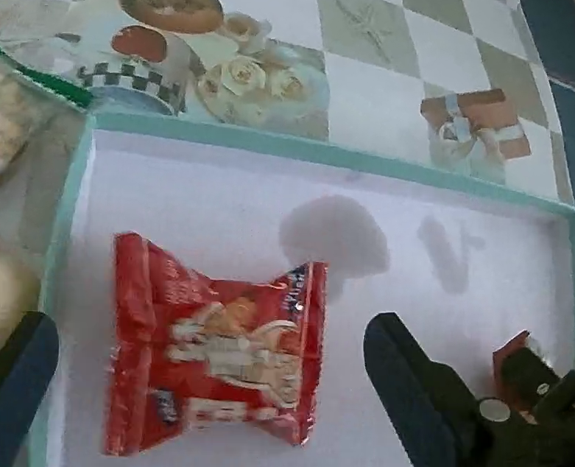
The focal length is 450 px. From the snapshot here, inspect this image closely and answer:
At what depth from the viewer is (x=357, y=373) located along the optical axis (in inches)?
7.83

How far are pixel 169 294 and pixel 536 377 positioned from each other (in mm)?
162

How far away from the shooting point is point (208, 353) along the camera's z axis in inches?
5.37

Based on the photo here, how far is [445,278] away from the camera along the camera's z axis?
231 mm

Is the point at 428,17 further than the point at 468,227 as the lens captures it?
Yes

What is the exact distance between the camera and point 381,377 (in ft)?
0.34

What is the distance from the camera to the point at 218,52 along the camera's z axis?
0.691ft

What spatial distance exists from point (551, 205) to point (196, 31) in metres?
0.23

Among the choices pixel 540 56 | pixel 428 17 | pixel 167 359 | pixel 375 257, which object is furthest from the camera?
pixel 540 56

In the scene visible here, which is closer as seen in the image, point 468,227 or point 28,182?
point 28,182

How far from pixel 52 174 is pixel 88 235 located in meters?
0.03

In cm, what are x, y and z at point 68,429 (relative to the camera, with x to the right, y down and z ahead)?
(-7.9, 7.7, 14.6)

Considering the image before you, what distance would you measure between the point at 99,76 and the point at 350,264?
5.69 inches

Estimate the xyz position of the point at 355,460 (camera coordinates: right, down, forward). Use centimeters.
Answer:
(3.5, 10.4, 19.0)

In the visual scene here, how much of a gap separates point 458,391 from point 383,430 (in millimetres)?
130

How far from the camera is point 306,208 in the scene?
0.21 meters

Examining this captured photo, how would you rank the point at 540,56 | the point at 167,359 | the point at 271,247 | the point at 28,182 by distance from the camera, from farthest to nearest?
the point at 540,56 → the point at 271,247 → the point at 28,182 → the point at 167,359

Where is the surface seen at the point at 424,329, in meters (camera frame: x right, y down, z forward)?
(0.070, 0.049, 0.219)

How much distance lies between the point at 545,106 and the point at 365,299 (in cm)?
24.7

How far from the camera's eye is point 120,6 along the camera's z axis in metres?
0.20

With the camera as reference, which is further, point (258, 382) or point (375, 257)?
point (375, 257)

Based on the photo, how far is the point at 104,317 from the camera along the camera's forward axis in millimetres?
162

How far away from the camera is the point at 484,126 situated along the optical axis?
0.28 m
